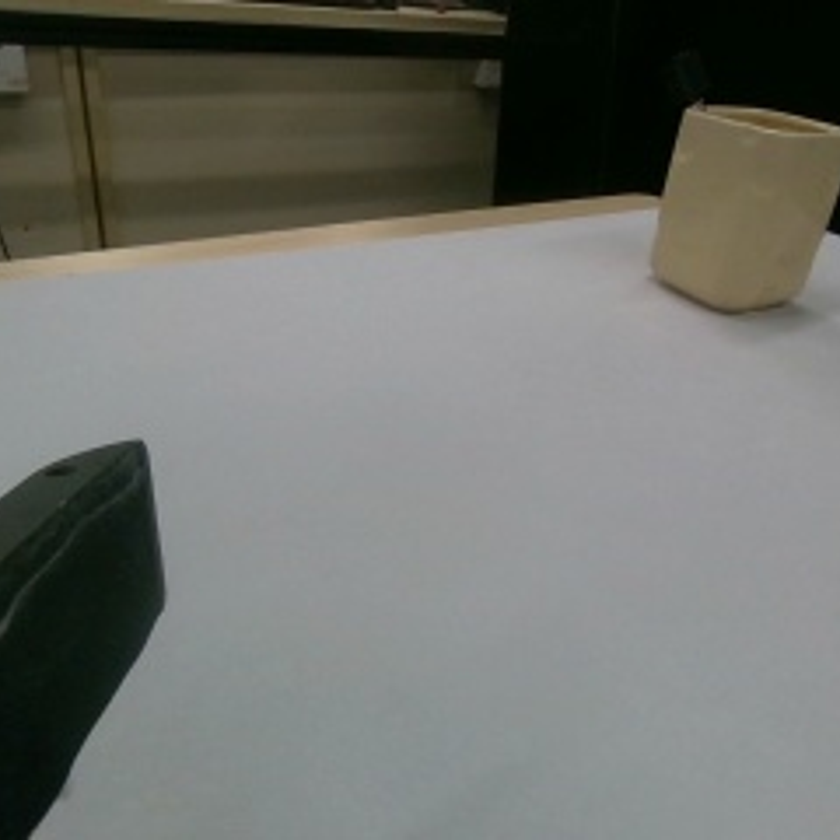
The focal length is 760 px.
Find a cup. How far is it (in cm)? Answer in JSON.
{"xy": [757, 176], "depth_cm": 42.5}
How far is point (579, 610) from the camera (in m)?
0.237
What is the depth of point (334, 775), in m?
0.182
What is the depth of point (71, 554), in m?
0.073
